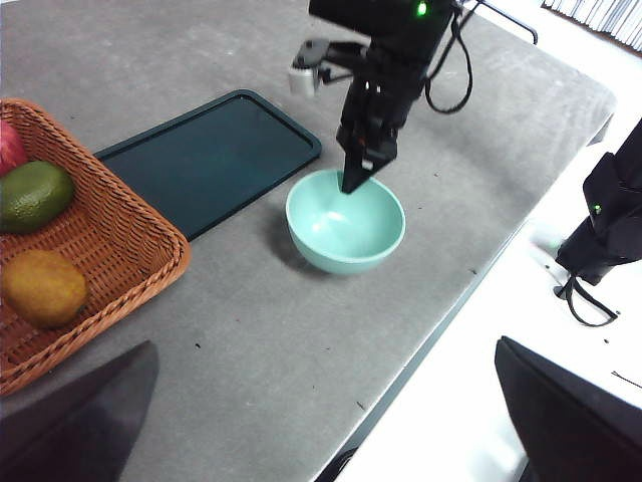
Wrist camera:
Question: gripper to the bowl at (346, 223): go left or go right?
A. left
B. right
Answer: B. right

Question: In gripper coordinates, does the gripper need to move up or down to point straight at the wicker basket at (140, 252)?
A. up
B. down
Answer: B. down

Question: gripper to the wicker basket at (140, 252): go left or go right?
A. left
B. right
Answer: A. left

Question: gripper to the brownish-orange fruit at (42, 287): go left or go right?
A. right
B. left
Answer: B. left

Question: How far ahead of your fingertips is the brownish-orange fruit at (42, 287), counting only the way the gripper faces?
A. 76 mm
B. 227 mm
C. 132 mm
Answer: B. 227 mm

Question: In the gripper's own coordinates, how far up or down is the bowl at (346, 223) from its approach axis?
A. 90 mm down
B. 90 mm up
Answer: A. 90 mm down

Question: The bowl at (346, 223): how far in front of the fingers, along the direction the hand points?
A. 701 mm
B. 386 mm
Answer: B. 386 mm

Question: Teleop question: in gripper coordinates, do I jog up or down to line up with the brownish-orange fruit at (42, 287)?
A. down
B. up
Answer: A. down

